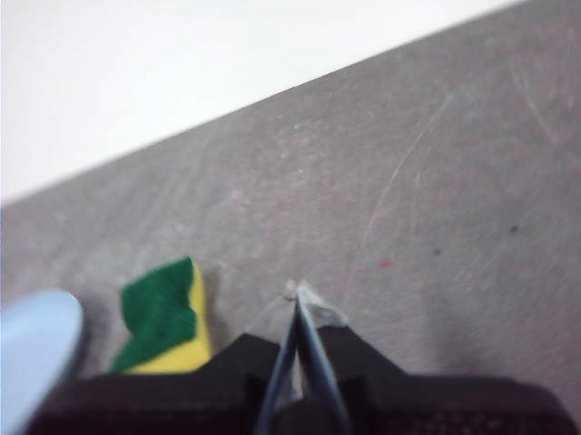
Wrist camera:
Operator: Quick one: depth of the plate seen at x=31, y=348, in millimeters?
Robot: 389
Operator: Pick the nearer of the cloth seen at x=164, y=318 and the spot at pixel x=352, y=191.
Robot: cloth seen at x=164, y=318
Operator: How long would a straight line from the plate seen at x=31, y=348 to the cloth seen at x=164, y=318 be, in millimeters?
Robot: 182
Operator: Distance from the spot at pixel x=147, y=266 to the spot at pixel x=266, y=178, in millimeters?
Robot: 170
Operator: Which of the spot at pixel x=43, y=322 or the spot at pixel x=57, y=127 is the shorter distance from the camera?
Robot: spot at pixel x=43, y=322
